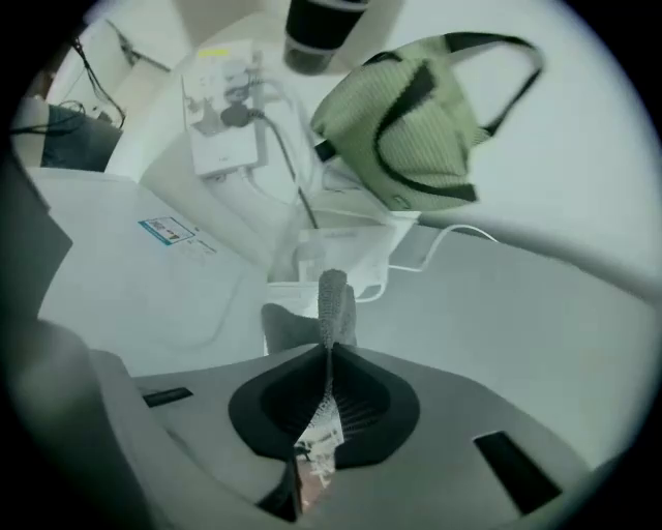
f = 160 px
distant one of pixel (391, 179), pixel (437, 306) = pixel (437, 306)
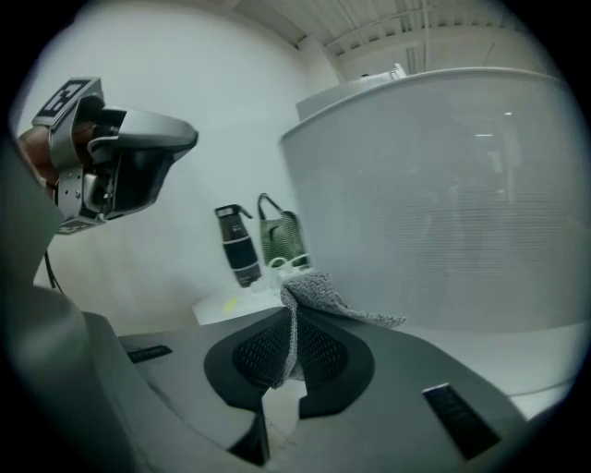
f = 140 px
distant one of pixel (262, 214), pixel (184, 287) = pixel (262, 214)
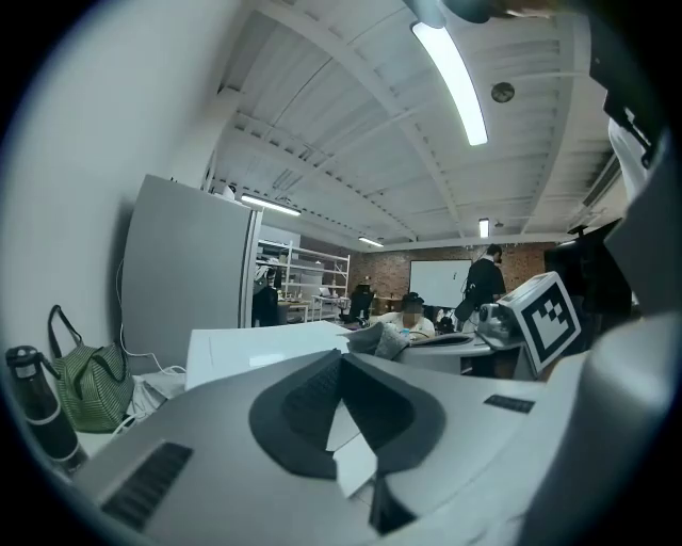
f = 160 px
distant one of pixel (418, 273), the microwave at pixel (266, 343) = pixel (418, 273)
